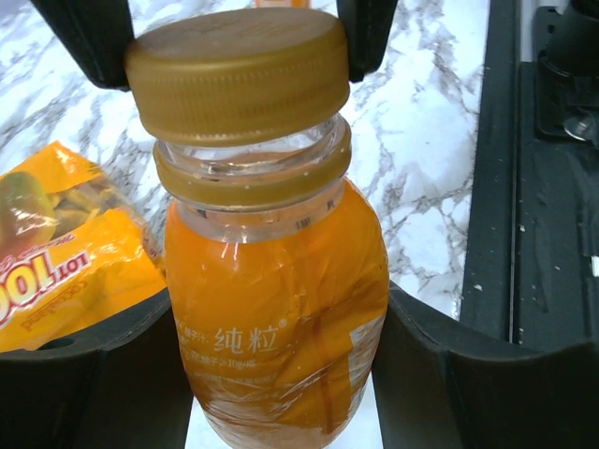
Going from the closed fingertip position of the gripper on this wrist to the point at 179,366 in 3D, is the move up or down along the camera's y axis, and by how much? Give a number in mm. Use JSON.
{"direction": "down", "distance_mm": 21}

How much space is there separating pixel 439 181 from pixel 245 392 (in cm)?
27.7

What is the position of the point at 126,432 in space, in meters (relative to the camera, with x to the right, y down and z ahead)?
(-0.037, 0.043, 0.077)

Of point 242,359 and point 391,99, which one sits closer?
point 242,359

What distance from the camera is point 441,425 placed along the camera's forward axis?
0.215 ft

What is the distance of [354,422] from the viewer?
8.93 inches

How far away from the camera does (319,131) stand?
6.4cm

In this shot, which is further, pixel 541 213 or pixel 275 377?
pixel 541 213

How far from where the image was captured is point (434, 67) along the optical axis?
0.388m

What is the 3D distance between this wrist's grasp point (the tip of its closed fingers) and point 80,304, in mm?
164

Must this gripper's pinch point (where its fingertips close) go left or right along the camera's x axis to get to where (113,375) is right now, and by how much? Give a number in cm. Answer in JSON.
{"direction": "left", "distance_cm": 3.1}

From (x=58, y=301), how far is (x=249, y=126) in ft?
0.762

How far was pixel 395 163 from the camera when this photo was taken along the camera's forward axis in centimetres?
32.8

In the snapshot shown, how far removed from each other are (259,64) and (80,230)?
0.825 ft

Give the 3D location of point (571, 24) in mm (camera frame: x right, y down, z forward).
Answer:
(237, -180, 320)

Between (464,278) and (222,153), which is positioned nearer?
(222,153)

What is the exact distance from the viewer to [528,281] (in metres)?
0.262

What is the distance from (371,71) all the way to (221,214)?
0.121 ft

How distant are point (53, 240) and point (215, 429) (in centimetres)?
20.4

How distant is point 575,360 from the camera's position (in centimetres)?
3.7

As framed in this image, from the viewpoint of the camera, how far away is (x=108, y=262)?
235mm

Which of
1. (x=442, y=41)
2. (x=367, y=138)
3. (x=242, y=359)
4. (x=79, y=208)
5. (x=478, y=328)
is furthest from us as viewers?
(x=442, y=41)

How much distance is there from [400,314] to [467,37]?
1.391ft

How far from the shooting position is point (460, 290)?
0.262 m

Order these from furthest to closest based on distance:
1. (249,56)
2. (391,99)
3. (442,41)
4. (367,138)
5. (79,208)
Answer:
(442,41) → (391,99) → (367,138) → (79,208) → (249,56)

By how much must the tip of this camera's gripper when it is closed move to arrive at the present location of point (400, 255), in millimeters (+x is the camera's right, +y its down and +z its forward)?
(82, 2, 133)

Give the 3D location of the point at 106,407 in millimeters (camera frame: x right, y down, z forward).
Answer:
(-37, 34, 69)
